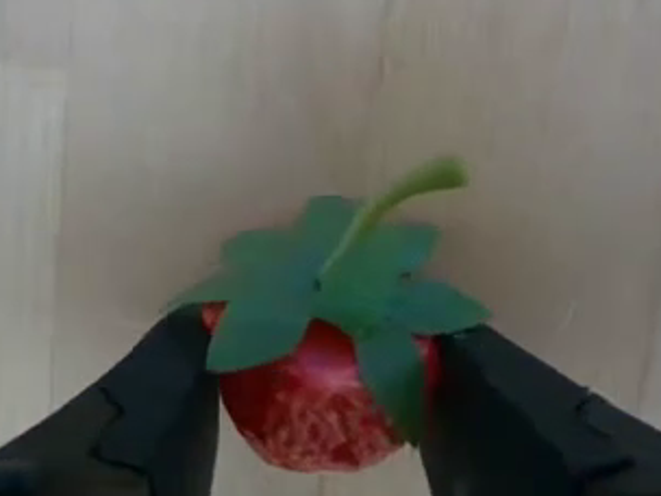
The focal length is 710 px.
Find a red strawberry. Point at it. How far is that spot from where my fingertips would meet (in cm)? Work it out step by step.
Where the fingertips would meet: at (308, 335), depth ≈ 11.0 cm
Red strawberry: at (327, 314), depth ≈ 8.8 cm
Ahead = object depth - fingertip depth = 8.8 - 11.0 = -2.2 cm
Right of the fingertips ≈ 0.0 cm
Down from the fingertips ≈ -0.6 cm
Straight-line distance = √(ahead² + right² + down²) = √((-2.2)² + 0.0² + (-0.6)²) = 2.3 cm
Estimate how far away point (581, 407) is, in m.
0.070
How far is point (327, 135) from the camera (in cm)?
9.9
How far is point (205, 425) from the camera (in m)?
0.085
